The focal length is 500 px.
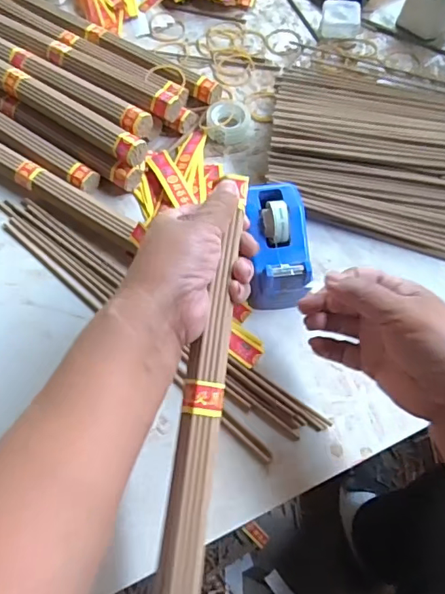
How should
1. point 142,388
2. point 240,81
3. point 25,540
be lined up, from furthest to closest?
point 240,81
point 142,388
point 25,540

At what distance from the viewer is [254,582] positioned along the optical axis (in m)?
0.731

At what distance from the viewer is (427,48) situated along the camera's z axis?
0.594m

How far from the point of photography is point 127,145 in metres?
0.454

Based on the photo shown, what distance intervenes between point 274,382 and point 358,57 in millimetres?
410

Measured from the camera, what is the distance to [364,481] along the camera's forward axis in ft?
2.454

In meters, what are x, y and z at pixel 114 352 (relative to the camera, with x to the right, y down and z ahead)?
(-0.059, 0.030, 0.270)

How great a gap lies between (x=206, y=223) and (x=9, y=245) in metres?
0.240

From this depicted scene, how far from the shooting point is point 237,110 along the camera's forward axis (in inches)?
20.27

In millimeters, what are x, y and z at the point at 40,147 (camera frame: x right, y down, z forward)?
(-183, -151, 486)

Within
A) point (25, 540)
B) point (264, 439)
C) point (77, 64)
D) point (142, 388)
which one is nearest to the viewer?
point (25, 540)

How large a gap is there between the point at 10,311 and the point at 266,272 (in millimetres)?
224

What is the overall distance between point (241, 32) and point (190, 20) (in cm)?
6.6

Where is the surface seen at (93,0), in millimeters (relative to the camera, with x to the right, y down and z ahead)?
(-164, -376, 607)

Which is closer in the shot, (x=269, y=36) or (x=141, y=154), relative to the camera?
(x=141, y=154)

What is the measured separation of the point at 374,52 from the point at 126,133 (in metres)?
0.331

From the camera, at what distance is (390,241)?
470 millimetres

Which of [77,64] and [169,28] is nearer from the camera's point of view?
[77,64]

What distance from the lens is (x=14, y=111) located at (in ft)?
1.631

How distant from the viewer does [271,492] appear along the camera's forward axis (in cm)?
37.5

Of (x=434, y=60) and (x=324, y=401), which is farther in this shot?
(x=434, y=60)

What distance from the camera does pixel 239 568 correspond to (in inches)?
29.00

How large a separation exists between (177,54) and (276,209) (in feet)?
0.931
